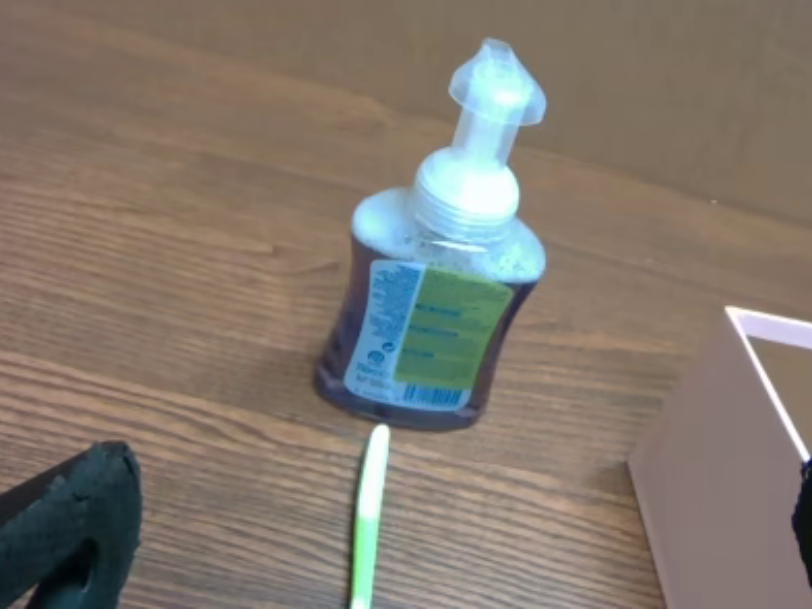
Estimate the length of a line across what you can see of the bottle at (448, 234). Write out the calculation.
Actual span ≈ 7.8 cm
Edge pixels: (361, 205), (543, 266)
Apparent span = √((543 - 361)² + (266 - 205)²) = 192 px
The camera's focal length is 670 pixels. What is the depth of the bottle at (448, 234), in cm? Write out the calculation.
Distance from the camera = focal length · actual span / apparent span = 670 · 7.8 / 192 = 27.2 cm
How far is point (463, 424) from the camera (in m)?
0.315
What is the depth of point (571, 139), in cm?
61.4
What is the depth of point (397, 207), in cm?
26.5
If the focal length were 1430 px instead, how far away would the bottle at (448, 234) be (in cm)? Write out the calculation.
Distance from the camera = focal length · actual span / apparent span = 1430 · 7.8 / 192 = 58.1 cm
